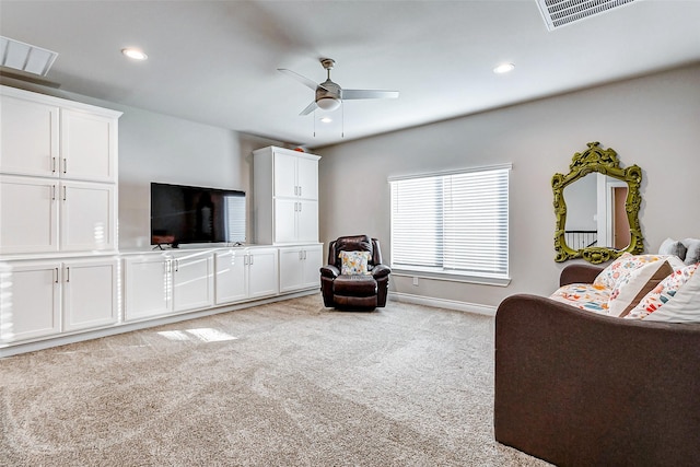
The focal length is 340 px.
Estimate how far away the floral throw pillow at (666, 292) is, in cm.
155.9
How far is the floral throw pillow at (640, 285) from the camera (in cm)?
181.6
